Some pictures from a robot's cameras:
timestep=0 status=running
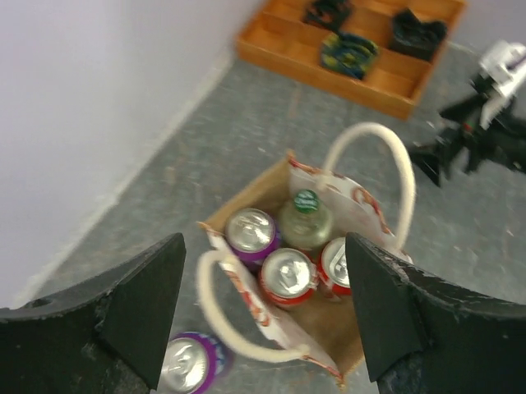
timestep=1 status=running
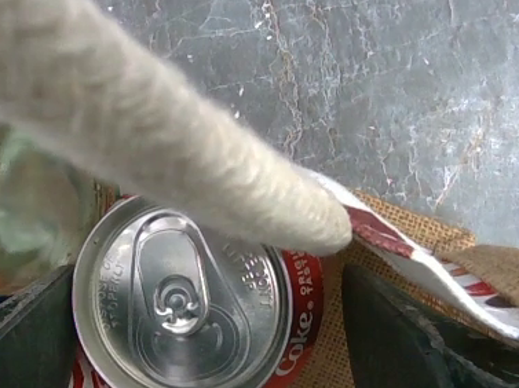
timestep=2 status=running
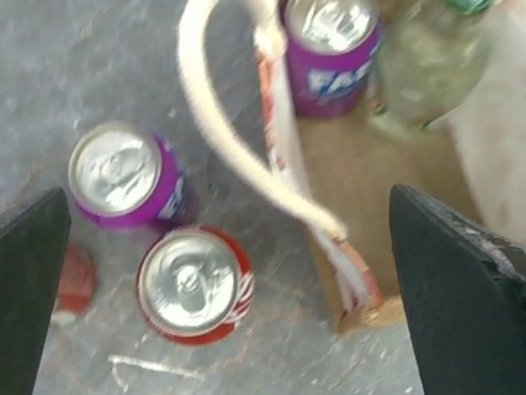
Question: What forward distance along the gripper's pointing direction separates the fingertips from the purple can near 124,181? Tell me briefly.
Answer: 10.2 cm ahead.

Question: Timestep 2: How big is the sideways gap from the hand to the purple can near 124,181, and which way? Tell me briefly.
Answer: 6.0 cm left, approximately.

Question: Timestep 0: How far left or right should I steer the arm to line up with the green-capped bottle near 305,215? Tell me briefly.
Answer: I'd say 4.3 cm right.

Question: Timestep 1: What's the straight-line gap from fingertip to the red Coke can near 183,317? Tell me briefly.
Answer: approx 2.7 cm

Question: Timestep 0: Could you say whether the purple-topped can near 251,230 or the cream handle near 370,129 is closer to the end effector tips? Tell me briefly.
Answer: The cream handle, it's closer.

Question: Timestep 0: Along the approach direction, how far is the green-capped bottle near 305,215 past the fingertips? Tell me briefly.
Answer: 11.5 cm ahead.

